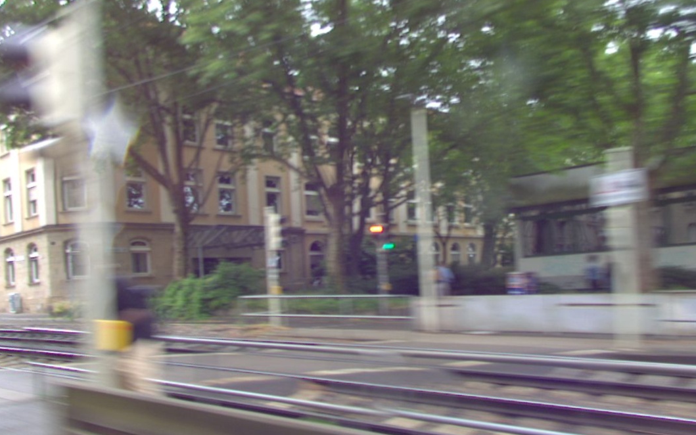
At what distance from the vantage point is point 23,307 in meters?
38.9

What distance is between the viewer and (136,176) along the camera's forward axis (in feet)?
110

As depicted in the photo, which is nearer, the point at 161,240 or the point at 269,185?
the point at 161,240

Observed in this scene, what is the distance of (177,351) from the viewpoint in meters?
17.5

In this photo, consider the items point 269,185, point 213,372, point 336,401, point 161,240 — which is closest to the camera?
point 213,372

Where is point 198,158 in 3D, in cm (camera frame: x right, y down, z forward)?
(-947, -356, 4223)

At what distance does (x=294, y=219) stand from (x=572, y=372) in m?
37.8

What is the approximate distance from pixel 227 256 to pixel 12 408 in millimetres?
29419

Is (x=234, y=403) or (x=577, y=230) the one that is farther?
(x=577, y=230)

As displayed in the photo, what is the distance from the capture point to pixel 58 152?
30.7 m

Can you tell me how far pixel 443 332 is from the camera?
14.5 m

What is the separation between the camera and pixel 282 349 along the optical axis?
15.8 m

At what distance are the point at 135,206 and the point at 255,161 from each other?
2054 cm

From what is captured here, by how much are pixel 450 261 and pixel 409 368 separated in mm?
49035

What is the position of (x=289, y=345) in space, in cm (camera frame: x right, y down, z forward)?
(-152, 324, 1675)

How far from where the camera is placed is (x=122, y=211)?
125 ft

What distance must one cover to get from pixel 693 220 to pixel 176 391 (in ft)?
70.8

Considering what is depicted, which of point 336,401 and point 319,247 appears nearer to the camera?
point 336,401

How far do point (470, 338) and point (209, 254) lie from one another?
25.6m

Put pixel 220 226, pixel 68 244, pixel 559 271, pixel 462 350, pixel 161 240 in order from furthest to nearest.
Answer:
pixel 220 226, pixel 161 240, pixel 68 244, pixel 559 271, pixel 462 350

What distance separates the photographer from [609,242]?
32.0 metres

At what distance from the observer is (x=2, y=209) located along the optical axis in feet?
136

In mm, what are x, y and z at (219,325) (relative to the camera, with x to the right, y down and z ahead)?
(-5066, 4130, 25523)
